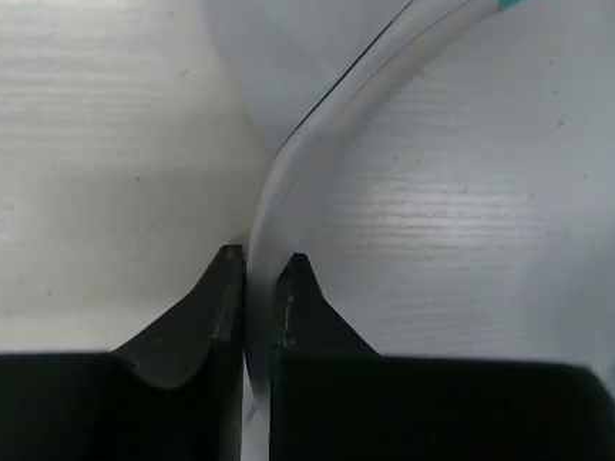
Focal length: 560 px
Input: How far off is the spot at pixel (69, 266) from the spot at pixel (610, 319)?
A: 18 millimetres B: 38 millimetres C: 78 millimetres D: 163 millimetres
Output: D: 163 millimetres
Input: Find the real distance, not the image one, between the spot at pixel (83, 78) and the spot at pixel (259, 164).
A: 46 millimetres B: 22 millimetres
Output: A: 46 millimetres
Input: Determine the distance from the spot at pixel (584, 134) to the spot at pixel (306, 91).
A: 179 millimetres B: 118 millimetres C: 51 millimetres D: 78 millimetres
Output: D: 78 millimetres
